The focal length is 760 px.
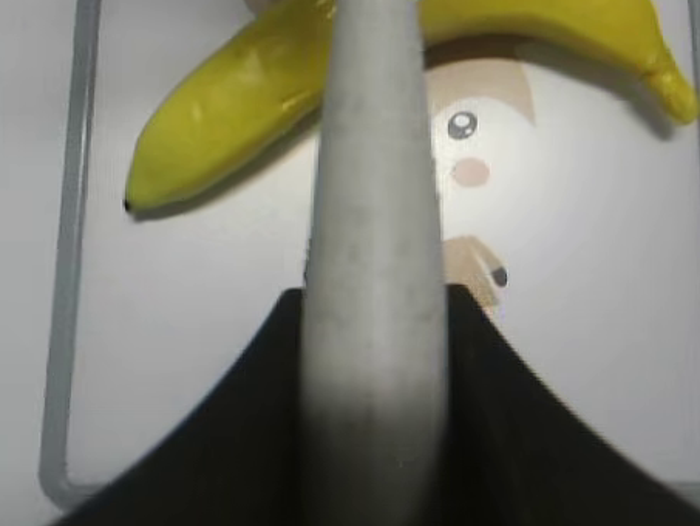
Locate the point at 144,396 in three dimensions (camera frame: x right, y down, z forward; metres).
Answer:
(-0.066, 0.042, 0.252)

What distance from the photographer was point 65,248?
25.8 centimetres

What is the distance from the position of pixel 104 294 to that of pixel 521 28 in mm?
162

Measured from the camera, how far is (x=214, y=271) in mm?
254

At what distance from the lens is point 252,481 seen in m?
0.074

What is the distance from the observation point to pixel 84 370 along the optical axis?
0.253m

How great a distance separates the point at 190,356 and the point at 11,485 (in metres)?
0.069

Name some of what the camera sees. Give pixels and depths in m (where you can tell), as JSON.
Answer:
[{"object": "handle", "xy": [374, 132]}, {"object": "banana", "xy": [229, 102], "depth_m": 0.225}]

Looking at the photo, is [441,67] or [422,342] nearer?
[422,342]

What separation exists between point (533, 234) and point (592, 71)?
0.061 m

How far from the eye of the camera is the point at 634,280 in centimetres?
25.2

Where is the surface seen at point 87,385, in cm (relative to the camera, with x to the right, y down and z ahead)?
(-8.4, 3.9, 25.2)

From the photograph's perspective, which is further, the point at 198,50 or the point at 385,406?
the point at 198,50

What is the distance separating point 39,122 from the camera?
0.264 metres

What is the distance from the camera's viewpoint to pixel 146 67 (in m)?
0.261

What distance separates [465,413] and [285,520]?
2.3 cm

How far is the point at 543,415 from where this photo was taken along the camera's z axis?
8.4 centimetres
